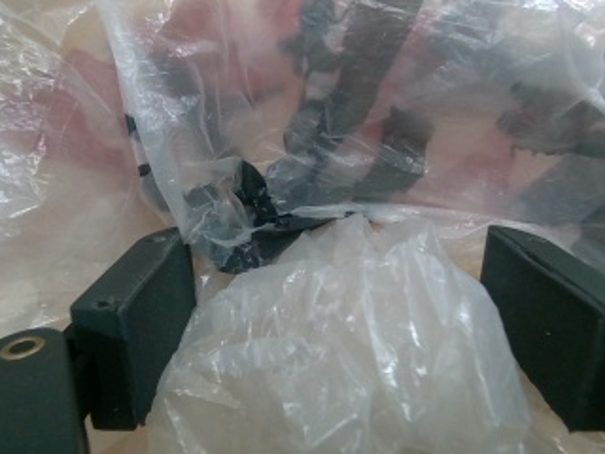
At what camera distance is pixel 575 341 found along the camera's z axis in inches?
2.72

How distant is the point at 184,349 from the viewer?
85mm

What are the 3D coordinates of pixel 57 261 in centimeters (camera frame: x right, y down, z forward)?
(-5.9, 0.8, 9.9)

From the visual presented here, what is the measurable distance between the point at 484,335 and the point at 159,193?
78 mm

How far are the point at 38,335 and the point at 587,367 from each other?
0.088m

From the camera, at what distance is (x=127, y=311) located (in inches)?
2.58

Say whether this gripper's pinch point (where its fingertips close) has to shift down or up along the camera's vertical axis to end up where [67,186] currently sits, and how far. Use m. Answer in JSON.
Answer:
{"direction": "up", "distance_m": 0.019}

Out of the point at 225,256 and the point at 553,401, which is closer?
the point at 553,401

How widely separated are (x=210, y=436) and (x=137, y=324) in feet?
0.091

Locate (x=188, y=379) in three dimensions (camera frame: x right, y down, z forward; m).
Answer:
(-0.022, 0.030, 0.080)

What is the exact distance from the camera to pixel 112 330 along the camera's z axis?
6.5cm

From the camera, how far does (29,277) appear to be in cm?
9.8

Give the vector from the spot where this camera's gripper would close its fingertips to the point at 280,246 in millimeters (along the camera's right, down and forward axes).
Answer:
(-14, -4, -14)

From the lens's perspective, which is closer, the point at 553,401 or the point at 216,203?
the point at 553,401

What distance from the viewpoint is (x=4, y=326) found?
9.4cm

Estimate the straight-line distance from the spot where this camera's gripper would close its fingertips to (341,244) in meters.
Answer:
0.016

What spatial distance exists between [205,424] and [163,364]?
0.046 feet

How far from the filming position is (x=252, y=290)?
0.296ft

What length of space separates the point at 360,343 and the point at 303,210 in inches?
1.35

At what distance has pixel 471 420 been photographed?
0.079m

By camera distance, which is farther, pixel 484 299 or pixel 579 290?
pixel 484 299

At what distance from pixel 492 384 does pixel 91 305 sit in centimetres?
7.6

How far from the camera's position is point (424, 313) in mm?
86

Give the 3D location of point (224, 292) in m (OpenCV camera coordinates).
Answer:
(-0.017, 0.015, 0.091)

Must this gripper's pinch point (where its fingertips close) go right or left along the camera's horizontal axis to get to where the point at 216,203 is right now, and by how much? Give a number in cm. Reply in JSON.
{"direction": "left", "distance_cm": 2.9}
